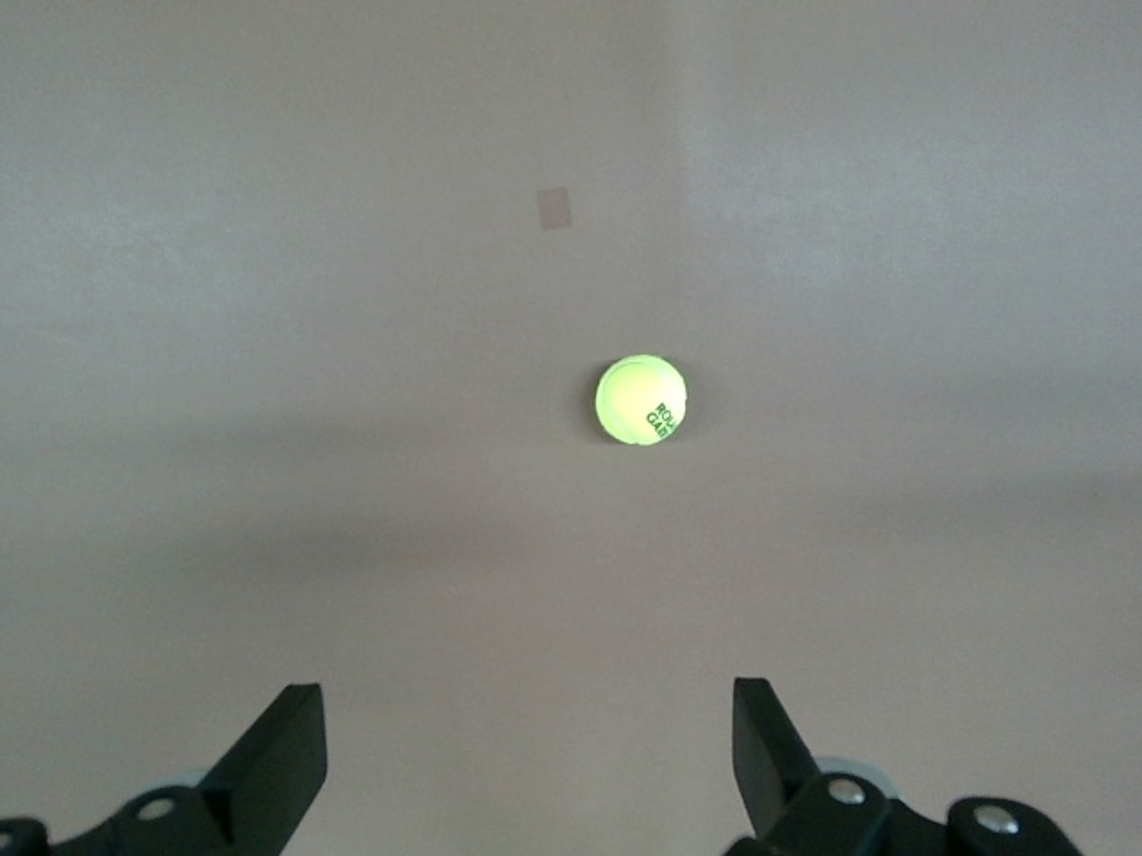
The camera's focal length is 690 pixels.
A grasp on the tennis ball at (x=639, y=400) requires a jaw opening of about 6.8 cm.
